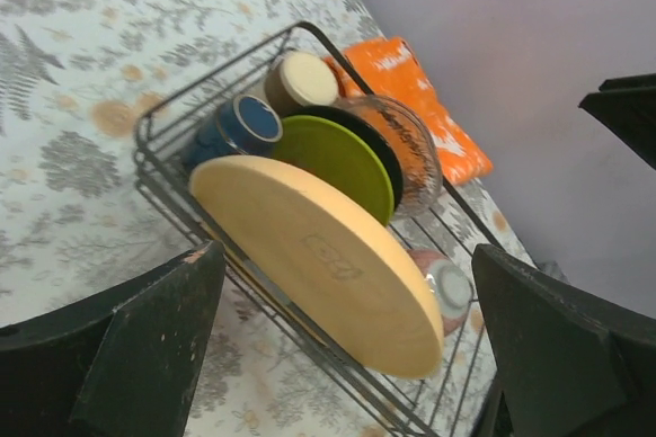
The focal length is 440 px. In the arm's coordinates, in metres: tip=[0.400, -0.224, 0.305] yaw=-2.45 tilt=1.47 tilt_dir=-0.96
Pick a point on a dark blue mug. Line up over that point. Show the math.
Dark blue mug: at (244, 126)
Going straight down, the gripper lands at: (119, 372)
Offset right in the picture ≈ 0.020 m
Offset up in the picture ≈ 0.181 m
Picture right, in the arm's axes = (cos(yaw), sin(yaw)) = (cos(-2.45), sin(-2.45)) = (-0.770, -0.638)
Picture up, in the arm's axes = (-sin(yaw), cos(yaw)) = (0.638, -0.770)
Move = offset right × picture right + offset up × picture up = 0.020 × (-0.770, -0.638) + 0.181 × (0.638, -0.770) = (0.100, -0.152) m
Goal = tip + move = (0.400, -0.224) + (0.100, -0.152) = (0.500, -0.376) m
Length of the move = √(0.100² + (-0.152)²) = 0.182 m
Already lined up (within 0.02 m)? 0.182 ≥ 0.02, so no
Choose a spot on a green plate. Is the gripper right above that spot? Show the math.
Green plate: at (317, 144)
Going straight down, the gripper lands at: (119, 372)
Offset right in the picture ≈ 0.094 m
Offset up in the picture ≈ 0.201 m
Picture right, in the arm's axes = (cos(yaw), sin(yaw)) = (cos(-2.45), sin(-2.45)) = (-0.770, -0.638)
Picture up, in the arm's axes = (-sin(yaw), cos(yaw)) = (0.638, -0.770)
Move = offset right × picture right + offset up × picture up = 0.094 × (-0.770, -0.638) + 0.201 × (0.638, -0.770) = (0.056, -0.215) m
Goal = tip + move = (0.400, -0.224) + (0.056, -0.215) = (0.456, -0.439) m
Length of the move = √(0.056² + (-0.215)²) = 0.222 m
Lined up (within 0.02 m)? 0.222 ≥ 0.02, so no
